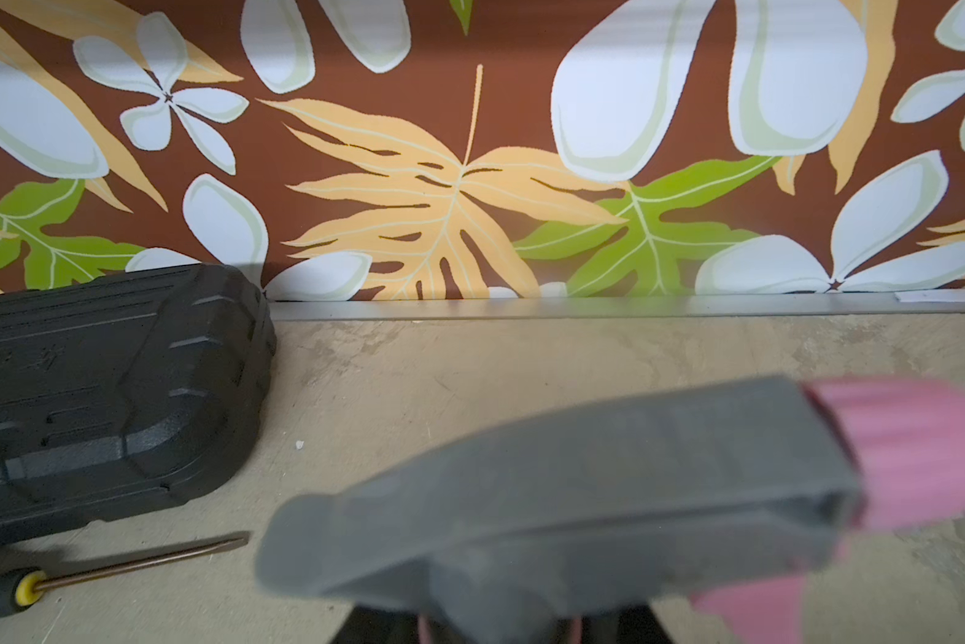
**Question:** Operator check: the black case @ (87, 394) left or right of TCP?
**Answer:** left

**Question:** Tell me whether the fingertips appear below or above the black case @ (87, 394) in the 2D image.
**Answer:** below

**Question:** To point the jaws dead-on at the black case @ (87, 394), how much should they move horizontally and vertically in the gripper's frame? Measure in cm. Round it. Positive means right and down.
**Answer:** -21, 6

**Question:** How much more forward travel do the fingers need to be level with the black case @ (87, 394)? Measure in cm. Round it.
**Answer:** 10

